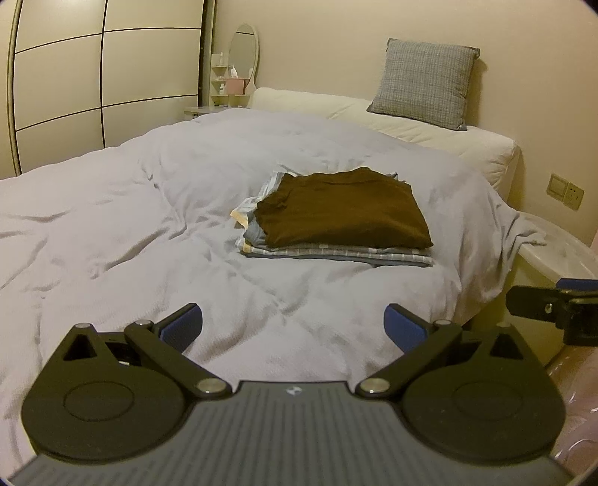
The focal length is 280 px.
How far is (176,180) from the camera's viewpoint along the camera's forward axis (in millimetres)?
654

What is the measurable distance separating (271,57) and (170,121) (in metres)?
1.015

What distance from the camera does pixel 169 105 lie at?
194.4cm

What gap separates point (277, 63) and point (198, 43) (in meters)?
0.943

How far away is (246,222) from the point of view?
49.8 centimetres

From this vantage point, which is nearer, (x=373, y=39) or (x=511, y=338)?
(x=511, y=338)

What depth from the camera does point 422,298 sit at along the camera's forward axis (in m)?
0.355

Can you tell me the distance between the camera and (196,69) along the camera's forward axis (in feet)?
6.386

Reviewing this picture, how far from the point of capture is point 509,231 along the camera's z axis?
23.46 inches

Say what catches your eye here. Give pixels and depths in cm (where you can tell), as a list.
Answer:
- dark brown garment (344,209): 48.2 cm
- cream pillow (430,135): 89.9 cm
- pale grey duvet (112,232): 47.5 cm
- grey cushion (426,82): 86.5 cm
- cream bedside cabinet (561,258)

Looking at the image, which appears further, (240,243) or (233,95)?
(233,95)

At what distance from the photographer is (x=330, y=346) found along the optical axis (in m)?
0.282

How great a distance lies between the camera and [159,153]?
82.0 centimetres

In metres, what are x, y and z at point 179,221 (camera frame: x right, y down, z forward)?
(-0.239, -0.039, 0.539)

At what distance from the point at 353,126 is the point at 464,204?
0.607m

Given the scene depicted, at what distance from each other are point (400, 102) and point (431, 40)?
0.366 m

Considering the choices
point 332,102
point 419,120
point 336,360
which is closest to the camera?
point 336,360

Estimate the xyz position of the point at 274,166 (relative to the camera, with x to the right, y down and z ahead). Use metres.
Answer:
(-0.054, -0.181, 0.670)
